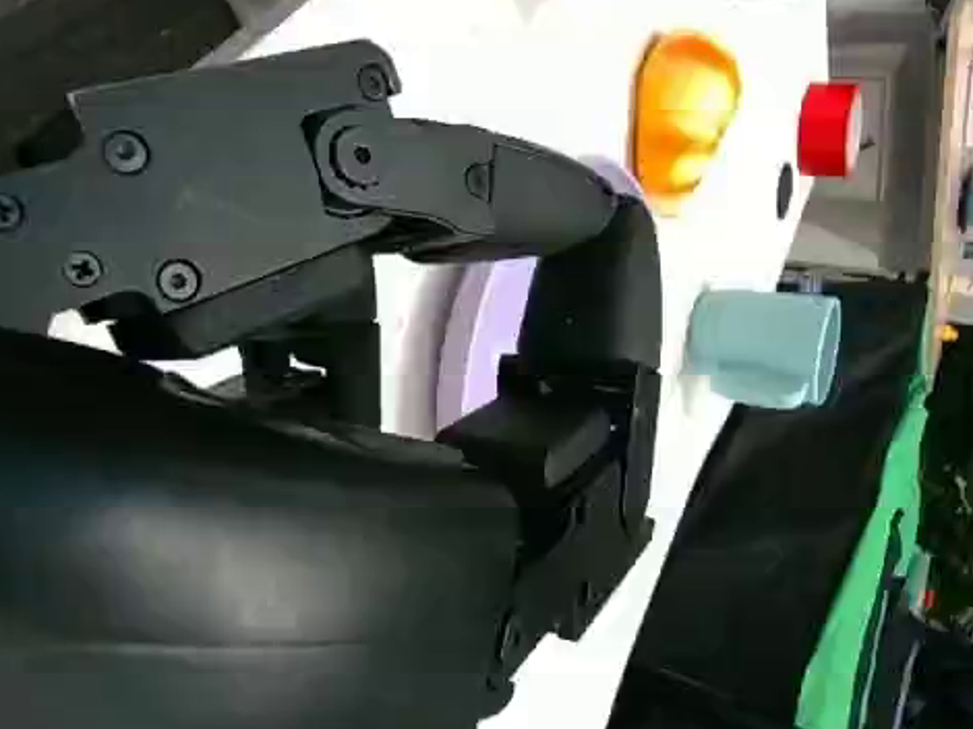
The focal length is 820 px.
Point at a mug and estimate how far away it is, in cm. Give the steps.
Location: (767, 344)
Opposite edges: (756, 407), (765, 293)
Apparent size = sqrt((765 - 756)**2 + (407 - 293)**2) = 114 px
True size ~ 8.2 cm
Distance from the camera = focal length * true size / apparent size = 820 * 8.2 / 114 = 59.0 cm
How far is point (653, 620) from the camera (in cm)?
101.6
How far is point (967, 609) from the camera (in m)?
4.170
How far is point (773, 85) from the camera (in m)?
0.696
